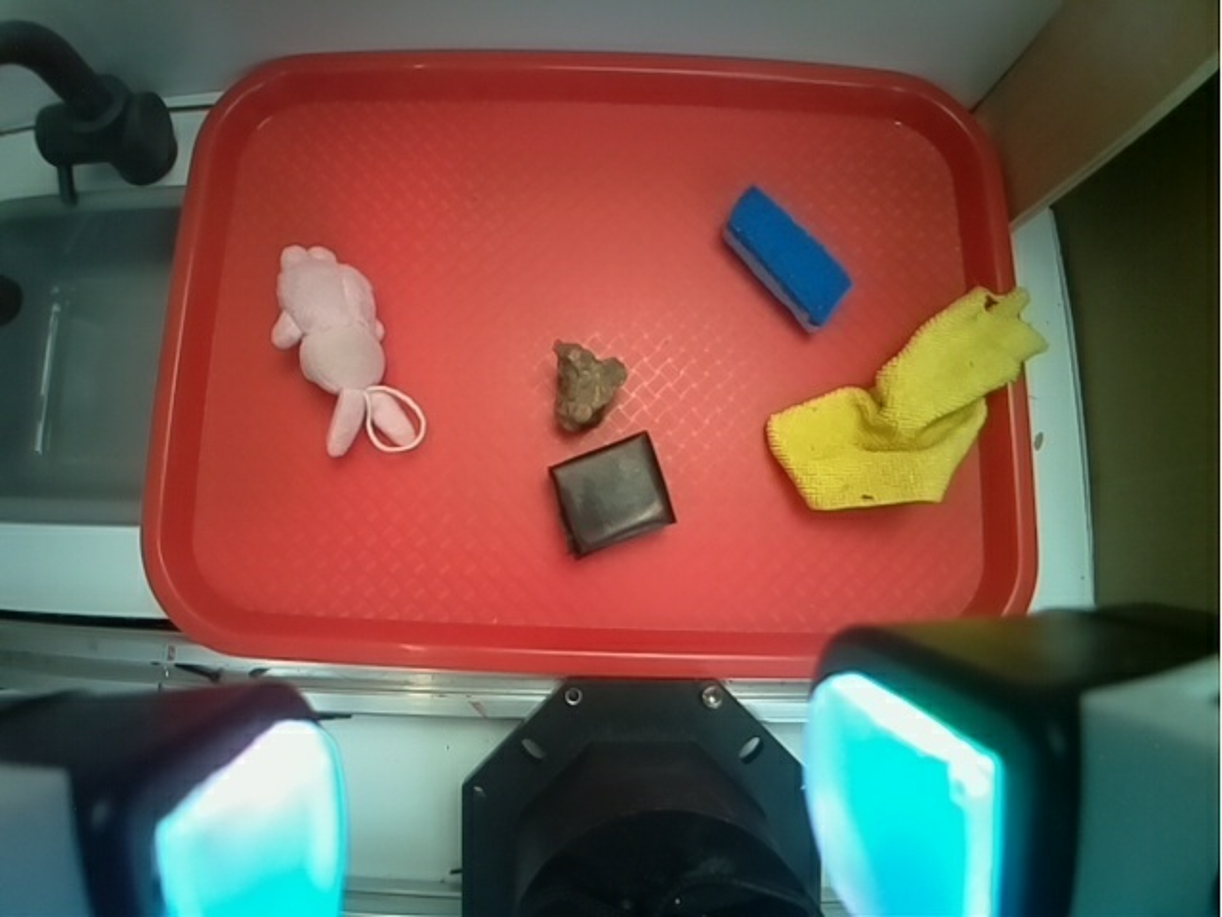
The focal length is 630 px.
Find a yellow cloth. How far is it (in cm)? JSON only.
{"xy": [907, 407], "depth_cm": 26.9}
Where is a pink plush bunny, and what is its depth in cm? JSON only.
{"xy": [335, 342], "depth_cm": 27.0}
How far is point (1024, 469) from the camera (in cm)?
28.4
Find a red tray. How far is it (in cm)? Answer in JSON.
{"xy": [575, 639], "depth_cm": 27.9}
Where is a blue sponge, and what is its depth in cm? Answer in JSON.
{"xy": [789, 255], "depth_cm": 29.1}
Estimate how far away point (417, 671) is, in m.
0.28
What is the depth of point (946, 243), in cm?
31.2
